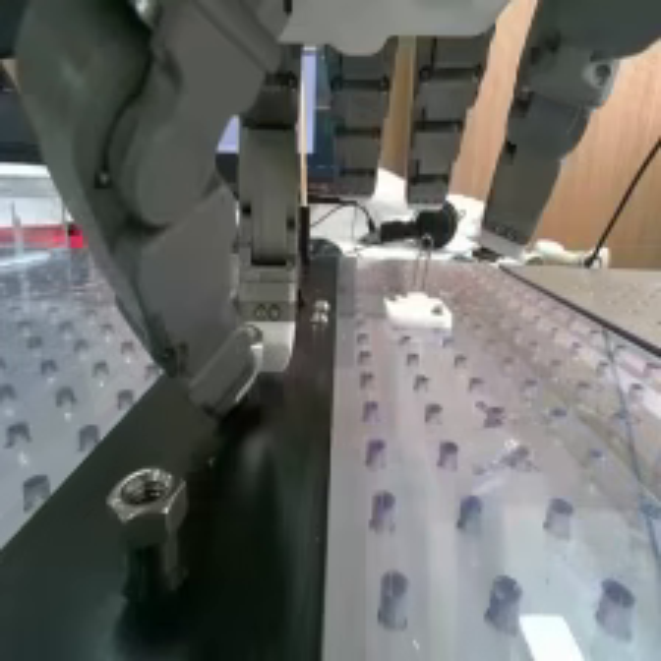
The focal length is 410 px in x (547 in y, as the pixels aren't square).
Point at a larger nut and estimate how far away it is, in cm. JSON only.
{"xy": [149, 506], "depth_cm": 7.3}
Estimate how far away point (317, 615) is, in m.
0.073
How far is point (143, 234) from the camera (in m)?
0.073
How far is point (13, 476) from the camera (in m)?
0.117
